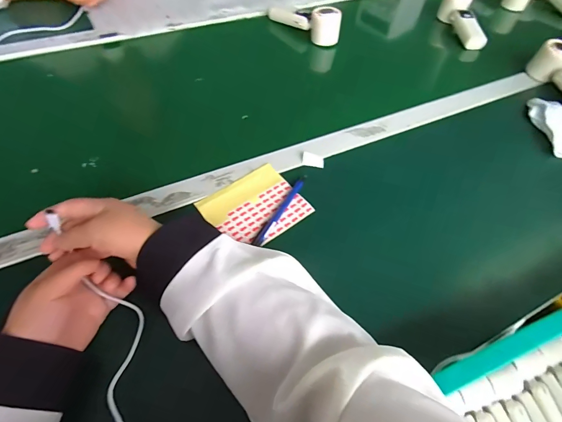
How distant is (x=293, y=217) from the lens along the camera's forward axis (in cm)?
41.6

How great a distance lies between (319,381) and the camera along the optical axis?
233mm

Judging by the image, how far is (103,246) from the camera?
30.7 centimetres

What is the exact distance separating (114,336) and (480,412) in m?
0.557

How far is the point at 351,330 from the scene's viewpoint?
263 millimetres

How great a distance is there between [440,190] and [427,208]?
0.030 m

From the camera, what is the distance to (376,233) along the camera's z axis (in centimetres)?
45.9

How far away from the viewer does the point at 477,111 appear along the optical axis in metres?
0.548

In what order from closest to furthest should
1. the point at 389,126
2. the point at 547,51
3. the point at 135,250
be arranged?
the point at 135,250 < the point at 389,126 < the point at 547,51

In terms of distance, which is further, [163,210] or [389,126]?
[389,126]

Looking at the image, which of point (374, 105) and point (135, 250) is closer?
point (135, 250)

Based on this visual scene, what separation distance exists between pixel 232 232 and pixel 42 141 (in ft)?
3.374

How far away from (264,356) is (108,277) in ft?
0.578

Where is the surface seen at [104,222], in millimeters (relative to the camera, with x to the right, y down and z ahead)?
(-168, 11, 308)

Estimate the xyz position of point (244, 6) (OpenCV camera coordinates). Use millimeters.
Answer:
(-84, -468, 738)

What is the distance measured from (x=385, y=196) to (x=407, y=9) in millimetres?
807

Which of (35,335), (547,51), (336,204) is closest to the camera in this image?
(35,335)

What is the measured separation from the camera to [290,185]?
44.6 centimetres

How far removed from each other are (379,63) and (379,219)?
2.738 ft

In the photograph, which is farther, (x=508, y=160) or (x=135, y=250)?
(x=508, y=160)

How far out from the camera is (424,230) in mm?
437

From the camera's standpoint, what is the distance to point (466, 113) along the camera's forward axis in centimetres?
54.6

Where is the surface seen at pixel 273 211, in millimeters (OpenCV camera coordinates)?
(-10, 0, 421)
